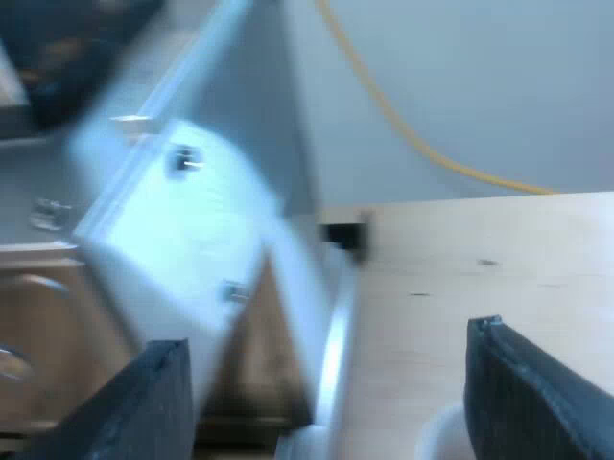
### distance from camera to the point at (218,139) (millimeters)? Roughly is fine.
299 mm

### Would you say the point at (447,225) is behind the espresso machine seen at (182,230), depth-wise, from the camera's view? Answer yes or no.
yes

### distance the point at (509,235) and the espresso machine seen at (182,230)
Give it in millimeters. Roughly is fine.
418 mm

